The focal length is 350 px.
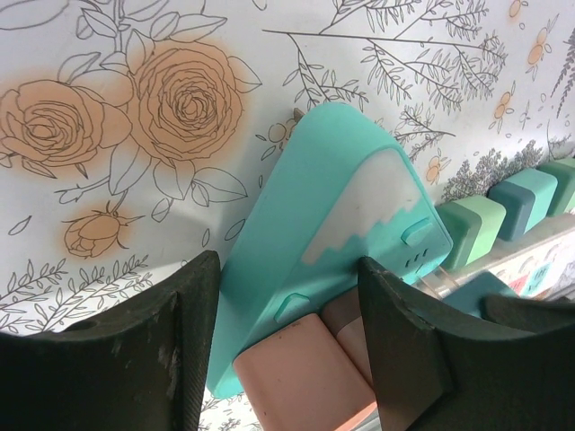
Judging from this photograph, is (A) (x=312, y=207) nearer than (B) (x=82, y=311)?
Yes

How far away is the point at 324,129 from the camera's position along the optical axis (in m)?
0.11

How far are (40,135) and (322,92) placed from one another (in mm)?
103

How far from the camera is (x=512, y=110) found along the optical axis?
0.746 ft

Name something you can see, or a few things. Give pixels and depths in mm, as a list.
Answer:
- teal socket strip (332, 216): 115 mm
- pink plug (301, 372): 131 mm

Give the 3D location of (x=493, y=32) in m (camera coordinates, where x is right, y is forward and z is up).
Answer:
(0.111, 0.184, 0.097)

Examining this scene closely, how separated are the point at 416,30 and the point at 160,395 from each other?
0.17 m

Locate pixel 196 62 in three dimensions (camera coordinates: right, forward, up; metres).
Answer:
(-0.029, 0.117, 0.051)

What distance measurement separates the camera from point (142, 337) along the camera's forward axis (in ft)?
0.23

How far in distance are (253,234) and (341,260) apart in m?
0.04

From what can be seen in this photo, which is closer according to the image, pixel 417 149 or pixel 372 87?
pixel 372 87

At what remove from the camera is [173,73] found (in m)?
0.12

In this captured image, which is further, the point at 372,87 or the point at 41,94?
the point at 372,87

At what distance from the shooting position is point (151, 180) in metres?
0.13

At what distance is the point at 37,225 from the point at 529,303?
0.19 metres

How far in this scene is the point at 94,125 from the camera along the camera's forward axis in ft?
0.36

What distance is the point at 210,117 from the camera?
0.420ft

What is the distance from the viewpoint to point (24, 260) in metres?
0.12
